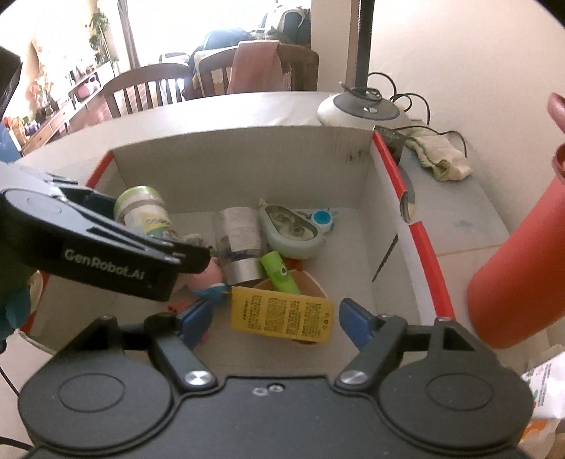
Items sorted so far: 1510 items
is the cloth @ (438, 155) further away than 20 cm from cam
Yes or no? Yes.
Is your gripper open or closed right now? It's open.
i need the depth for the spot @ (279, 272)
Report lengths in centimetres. About 20.8 cm.
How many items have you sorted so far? 1510 items.
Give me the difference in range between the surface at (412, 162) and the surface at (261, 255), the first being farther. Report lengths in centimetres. About 13.5 cm.
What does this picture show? It shows a black gripper above a white, red-edged box of assorted small items on a table, with wooden chairs in the background.
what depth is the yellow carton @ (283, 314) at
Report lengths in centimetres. About 17.1 cm.
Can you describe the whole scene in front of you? My black gripper is over a white box with red edges, which holds a jumble of small things, including a yellow block-like item, a can and something bright green. The box is on a pale table, with wooden chairs behind it. To the right are a red object, a crumpled beige cloth and the base of a stand with black cables.
